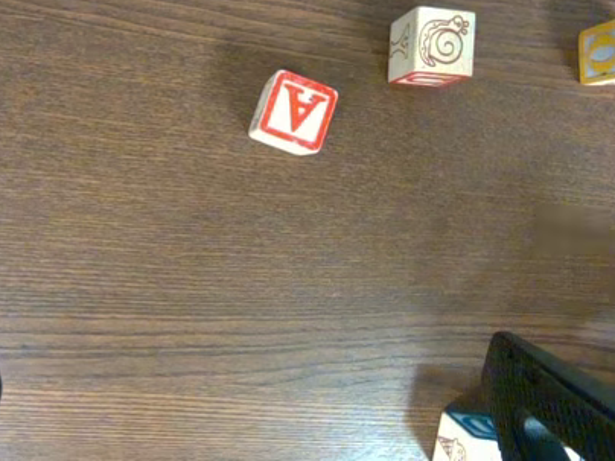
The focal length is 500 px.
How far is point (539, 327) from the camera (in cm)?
27.5
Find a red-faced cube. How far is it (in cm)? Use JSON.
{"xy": [293, 111], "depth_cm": 22.3}
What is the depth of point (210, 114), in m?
0.250
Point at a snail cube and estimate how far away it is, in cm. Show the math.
Location: (433, 46)
Opposite edges: (388, 45), (473, 48)
Apparent size = sqrt((473 - 388)**2 + (48 - 45)**2) = 85 px
Real size ~ 4.0 cm
Depth = focal length * real size / apparent size = 500 * 4.0 / 85 = 23.5 cm
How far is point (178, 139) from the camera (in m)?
0.248
